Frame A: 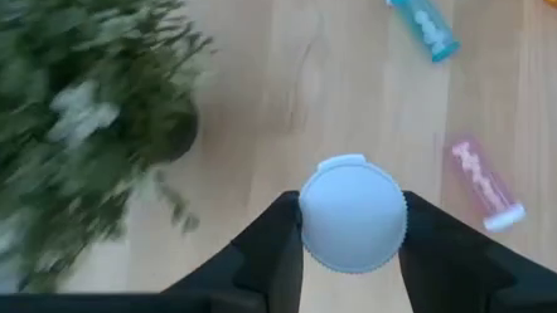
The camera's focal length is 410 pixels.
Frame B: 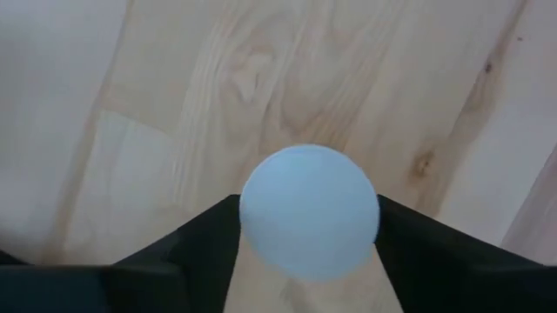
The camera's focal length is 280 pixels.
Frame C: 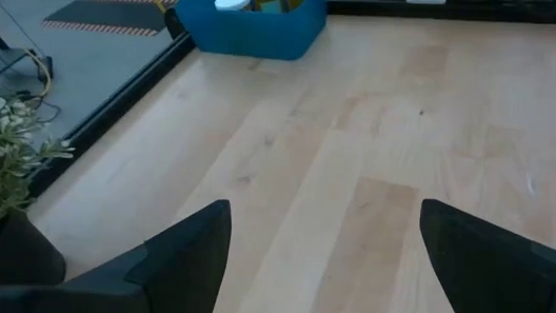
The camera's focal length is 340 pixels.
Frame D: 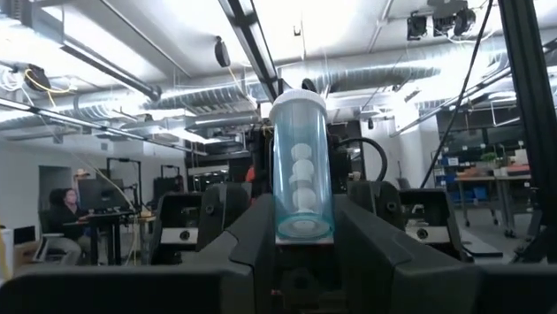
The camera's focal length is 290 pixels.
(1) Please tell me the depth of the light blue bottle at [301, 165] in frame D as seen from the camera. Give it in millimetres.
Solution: 111 millimeters
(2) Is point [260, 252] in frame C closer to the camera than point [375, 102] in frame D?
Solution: yes
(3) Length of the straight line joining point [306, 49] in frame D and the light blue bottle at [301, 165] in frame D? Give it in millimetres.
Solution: 3641 millimeters
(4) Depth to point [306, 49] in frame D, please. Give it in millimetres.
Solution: 3488 millimeters
